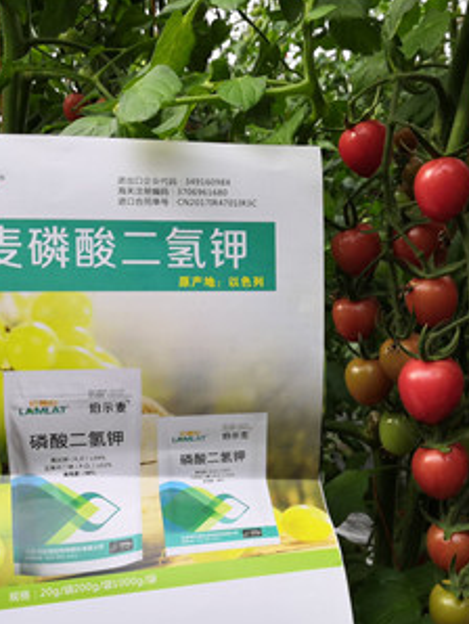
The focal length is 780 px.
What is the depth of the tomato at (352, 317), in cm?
43.0
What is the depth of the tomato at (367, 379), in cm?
43.0
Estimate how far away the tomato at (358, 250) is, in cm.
43.5
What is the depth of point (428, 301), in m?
0.411
